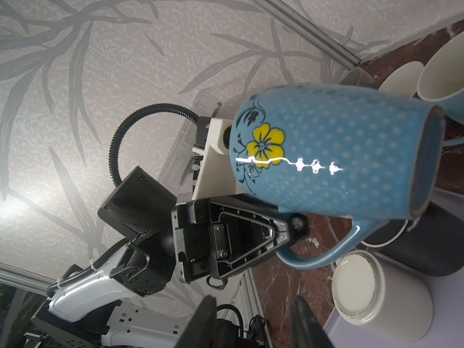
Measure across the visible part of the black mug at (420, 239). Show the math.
Physical span: about 7.3 cm
Opposite edges: (408, 266), (437, 205)
Span in pixels = sqrt((437 - 408)^2 + (266 - 205)^2) = 68 px
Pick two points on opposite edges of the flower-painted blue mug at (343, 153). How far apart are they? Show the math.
Physical span: about 8.2 cm
Opposite edges: (307, 84), (382, 225)
Span in pixels = sqrt((382 - 307)^2 + (225 - 84)^2) = 160 px
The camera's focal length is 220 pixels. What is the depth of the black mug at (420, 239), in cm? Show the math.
Distance from the camera = focal length * physical span / span in pixels = 220 * 7.3 / 68 = 23.6 cm
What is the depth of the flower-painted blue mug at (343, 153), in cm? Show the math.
Distance from the camera = focal length * physical span / span in pixels = 220 * 8.2 / 160 = 11.3 cm
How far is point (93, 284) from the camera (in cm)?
31.5
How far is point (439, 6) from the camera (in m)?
0.437
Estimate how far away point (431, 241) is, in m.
0.238
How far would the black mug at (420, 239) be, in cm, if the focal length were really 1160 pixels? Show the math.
Distance from the camera = focal length * physical span / span in pixels = 1160 * 7.3 / 68 = 124.5 cm
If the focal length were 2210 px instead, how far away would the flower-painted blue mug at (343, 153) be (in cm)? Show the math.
Distance from the camera = focal length * physical span / span in pixels = 2210 * 8.2 / 160 = 113.3 cm
